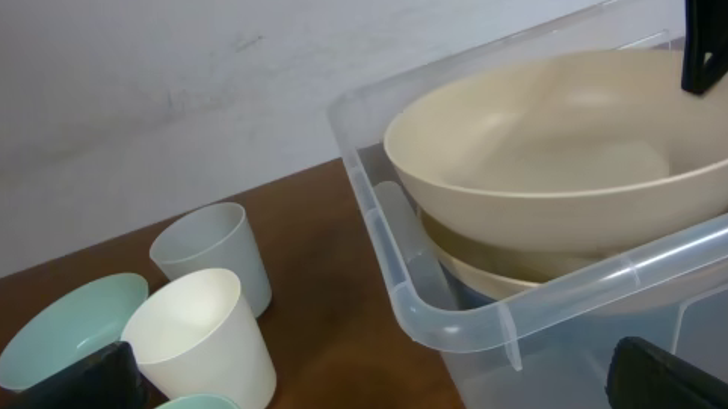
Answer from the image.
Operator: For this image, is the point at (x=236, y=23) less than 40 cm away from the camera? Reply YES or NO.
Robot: NO.
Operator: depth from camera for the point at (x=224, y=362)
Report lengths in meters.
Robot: The point at (x=224, y=362) sits about 0.283 m away.
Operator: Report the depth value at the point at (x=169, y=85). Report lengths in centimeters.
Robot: Roughly 55.8 cm.
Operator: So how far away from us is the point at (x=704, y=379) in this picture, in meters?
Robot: Close to 0.073 m.
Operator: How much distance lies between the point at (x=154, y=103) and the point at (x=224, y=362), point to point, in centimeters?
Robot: Looks like 38.4 cm.
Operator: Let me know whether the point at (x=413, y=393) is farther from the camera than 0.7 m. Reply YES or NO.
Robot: NO.
